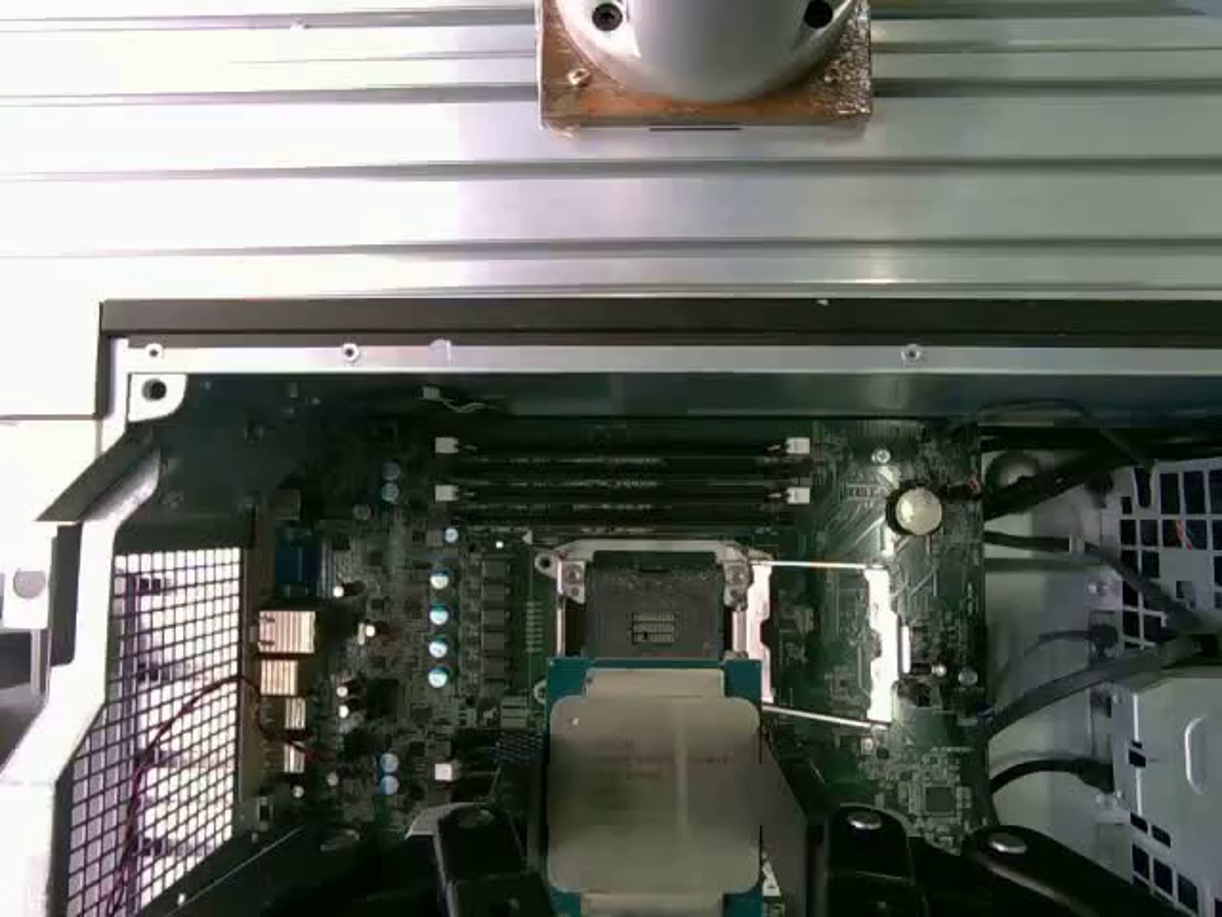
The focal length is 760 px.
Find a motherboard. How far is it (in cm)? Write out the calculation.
Position in the image: (461, 545)
Opposite edges: (261, 617), (983, 632)
Apparent size = √((983 - 261)² + (632 - 617)²) = 722 px
True size ≈ 29.9 cm
Distance from the camera = focal length · true size / apparent size = 760 · 29.9 / 722 = 31.5 cm
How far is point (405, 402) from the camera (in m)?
0.304
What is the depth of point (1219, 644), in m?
0.263
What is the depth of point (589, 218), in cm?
36.2
